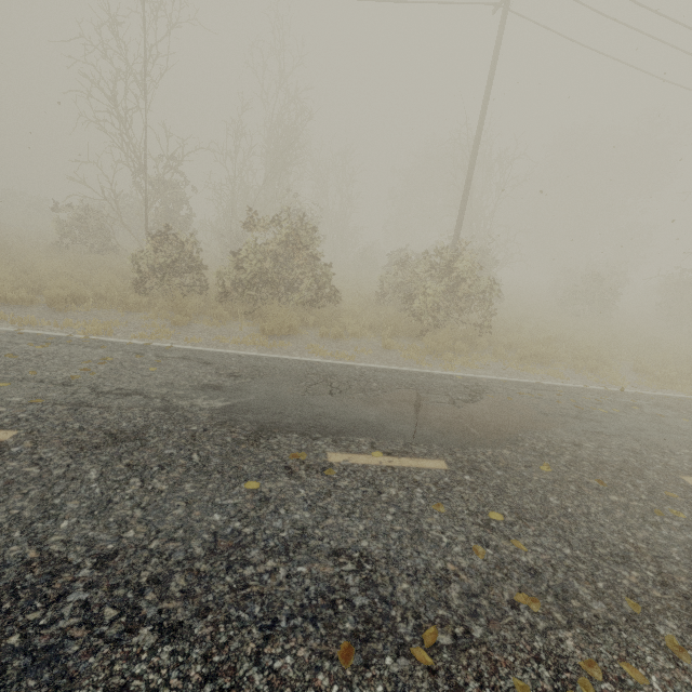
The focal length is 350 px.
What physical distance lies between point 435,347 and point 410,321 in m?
1.41

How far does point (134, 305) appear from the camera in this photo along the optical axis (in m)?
9.91

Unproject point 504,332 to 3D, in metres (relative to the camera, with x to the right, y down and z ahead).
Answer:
(6.00, -0.51, 13.11)

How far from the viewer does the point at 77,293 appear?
9680 mm

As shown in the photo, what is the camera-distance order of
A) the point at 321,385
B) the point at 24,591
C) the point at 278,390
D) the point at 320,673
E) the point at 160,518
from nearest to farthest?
the point at 320,673
the point at 24,591
the point at 160,518
the point at 278,390
the point at 321,385

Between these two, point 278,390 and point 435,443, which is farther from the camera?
point 278,390

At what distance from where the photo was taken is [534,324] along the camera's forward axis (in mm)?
15430

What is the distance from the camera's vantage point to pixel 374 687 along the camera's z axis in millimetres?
2158

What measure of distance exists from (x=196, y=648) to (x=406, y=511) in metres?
2.07

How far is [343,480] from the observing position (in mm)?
3848

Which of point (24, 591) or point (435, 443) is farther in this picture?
point (435, 443)

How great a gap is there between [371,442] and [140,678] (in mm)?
3095

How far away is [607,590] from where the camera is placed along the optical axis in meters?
3.00

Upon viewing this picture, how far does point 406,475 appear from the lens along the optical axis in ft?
13.4

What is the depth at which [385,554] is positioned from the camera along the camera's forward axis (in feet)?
9.97

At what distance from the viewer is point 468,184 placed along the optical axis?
45.5 feet

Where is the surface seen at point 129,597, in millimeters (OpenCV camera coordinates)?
(-1526, 1770, 2436)

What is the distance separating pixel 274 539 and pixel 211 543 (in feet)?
1.70

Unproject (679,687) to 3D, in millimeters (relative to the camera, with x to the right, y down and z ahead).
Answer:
(2307, 2359, 2393)

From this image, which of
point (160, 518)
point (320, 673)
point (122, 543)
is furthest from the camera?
point (160, 518)

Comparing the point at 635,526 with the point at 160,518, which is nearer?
the point at 160,518

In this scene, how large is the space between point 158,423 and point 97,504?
1364 mm
